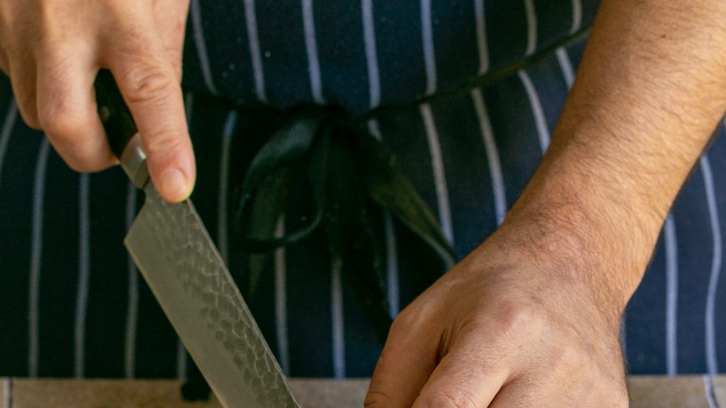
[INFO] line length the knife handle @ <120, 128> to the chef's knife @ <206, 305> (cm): 9.0
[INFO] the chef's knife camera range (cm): 77.3
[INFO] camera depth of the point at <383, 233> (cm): 93.4
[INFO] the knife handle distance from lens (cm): 78.7
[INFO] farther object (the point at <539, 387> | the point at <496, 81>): point at <496, 81>
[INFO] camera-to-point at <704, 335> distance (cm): 98.2
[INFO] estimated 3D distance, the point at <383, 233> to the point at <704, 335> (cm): 19.4
